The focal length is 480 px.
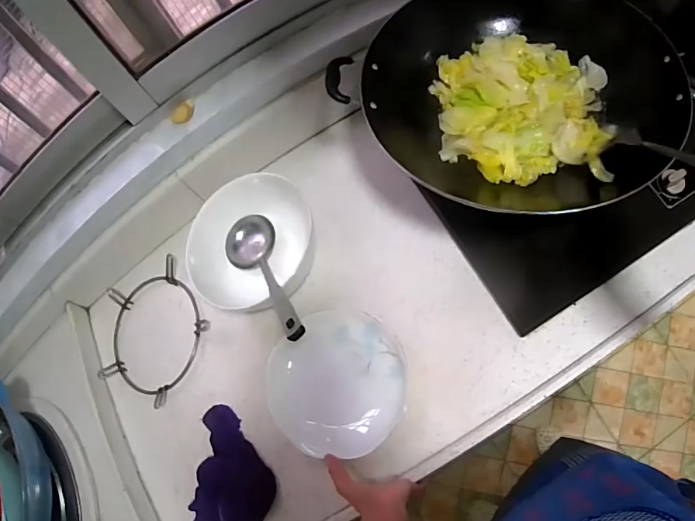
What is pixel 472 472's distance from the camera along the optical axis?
1.259 meters

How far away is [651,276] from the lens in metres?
0.567

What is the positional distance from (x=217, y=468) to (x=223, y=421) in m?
0.071

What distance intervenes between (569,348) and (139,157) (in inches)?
27.96

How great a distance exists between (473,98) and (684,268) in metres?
0.390

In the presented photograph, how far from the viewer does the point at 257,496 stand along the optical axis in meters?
0.623

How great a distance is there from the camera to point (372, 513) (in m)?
0.466

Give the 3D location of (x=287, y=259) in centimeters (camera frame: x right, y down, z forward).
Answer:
(-9.2, -0.2, 72.6)

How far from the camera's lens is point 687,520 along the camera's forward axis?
19.4 centimetres

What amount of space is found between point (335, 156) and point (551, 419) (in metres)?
0.937

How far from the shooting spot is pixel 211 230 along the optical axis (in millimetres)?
735

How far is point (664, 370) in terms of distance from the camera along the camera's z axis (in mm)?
1127

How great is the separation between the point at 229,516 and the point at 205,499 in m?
0.050

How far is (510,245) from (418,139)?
371mm

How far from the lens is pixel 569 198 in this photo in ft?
1.926

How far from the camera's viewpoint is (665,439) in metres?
1.055

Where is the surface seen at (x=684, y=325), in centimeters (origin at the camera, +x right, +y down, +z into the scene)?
(99.6, 18.0, 115.6)

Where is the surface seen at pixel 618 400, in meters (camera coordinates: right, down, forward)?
(0.759, 0.396, 1.154)
